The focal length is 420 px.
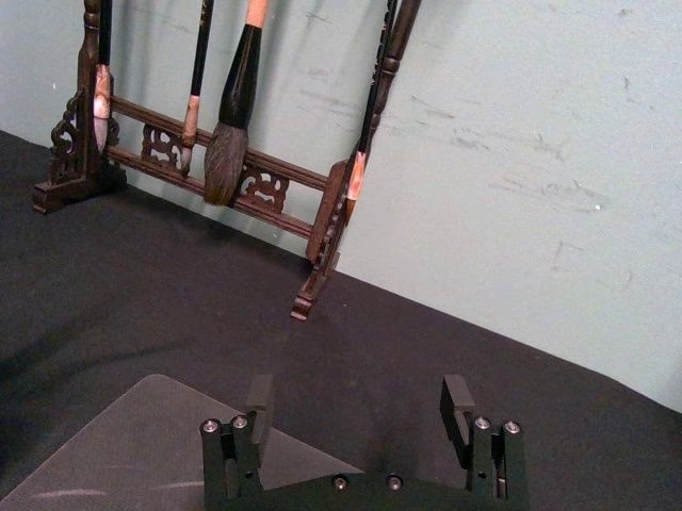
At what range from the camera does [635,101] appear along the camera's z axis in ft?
1.003

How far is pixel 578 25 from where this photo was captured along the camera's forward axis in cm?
29.8

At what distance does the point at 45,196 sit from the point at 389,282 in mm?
321

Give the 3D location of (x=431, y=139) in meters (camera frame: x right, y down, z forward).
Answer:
(0.078, -0.099, 0.357)

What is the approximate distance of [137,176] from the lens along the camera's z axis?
1.478 feet

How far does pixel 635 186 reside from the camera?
1.072ft

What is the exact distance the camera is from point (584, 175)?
334 millimetres

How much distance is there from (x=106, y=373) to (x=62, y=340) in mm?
40

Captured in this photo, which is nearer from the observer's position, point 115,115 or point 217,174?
point 217,174

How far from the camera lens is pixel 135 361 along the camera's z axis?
0.260 m

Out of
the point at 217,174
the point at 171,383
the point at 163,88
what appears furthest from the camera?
the point at 163,88

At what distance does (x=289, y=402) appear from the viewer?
0.873 feet

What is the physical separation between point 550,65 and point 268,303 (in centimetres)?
28.7

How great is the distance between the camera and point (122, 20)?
1.311 ft

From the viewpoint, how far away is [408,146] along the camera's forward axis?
365mm

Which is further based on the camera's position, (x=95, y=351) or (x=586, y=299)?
(x=586, y=299)

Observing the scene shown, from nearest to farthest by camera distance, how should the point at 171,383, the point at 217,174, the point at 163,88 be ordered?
1. the point at 171,383
2. the point at 217,174
3. the point at 163,88

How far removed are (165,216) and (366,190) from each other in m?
0.204

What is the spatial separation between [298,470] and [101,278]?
0.684ft

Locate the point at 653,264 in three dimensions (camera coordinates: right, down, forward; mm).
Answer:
(261, 7, 345)

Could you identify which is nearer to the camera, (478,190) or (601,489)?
(601,489)

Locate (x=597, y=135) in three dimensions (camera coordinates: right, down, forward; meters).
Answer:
(0.199, -0.093, 0.321)

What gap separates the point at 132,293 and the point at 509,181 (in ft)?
1.032
